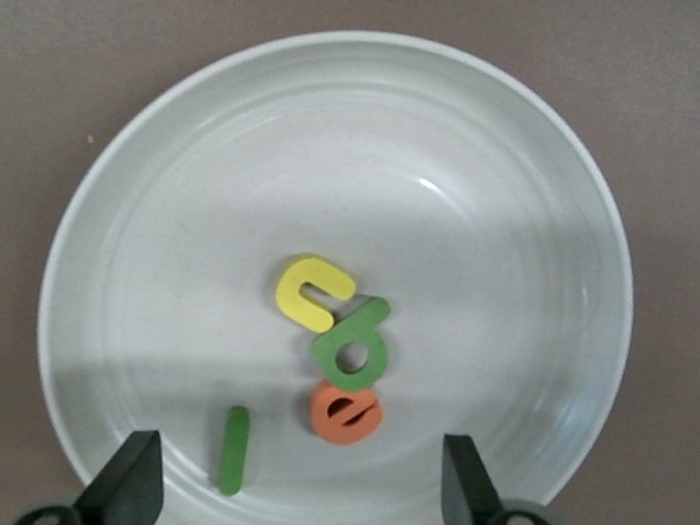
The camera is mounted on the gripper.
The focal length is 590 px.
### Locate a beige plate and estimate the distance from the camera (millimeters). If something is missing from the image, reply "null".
(478, 196), 211 millimeters

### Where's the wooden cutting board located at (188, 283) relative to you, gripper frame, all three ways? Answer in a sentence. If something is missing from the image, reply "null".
null

